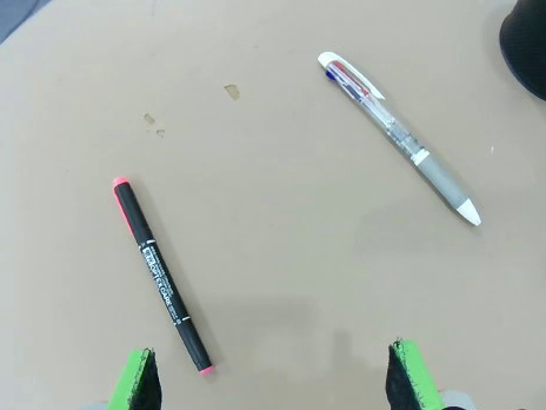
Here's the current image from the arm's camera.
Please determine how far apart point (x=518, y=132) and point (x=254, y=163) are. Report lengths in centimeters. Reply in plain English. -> From point (x=518, y=132) to point (x=254, y=163) it is 17.2 cm.
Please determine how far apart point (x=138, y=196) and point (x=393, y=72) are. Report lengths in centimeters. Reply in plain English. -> From point (x=138, y=196) to point (x=393, y=72) it is 18.2 cm.
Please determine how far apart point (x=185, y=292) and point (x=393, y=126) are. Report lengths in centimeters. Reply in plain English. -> From point (x=185, y=292) to point (x=393, y=126) it is 16.0 cm.
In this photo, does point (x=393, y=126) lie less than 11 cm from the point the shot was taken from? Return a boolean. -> False
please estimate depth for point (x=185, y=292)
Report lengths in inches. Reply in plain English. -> The camera is separated from point (x=185, y=292) by 9.8 in.
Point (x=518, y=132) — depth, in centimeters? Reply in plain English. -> The estimated depth of point (x=518, y=132) from the camera is 24.3 cm.
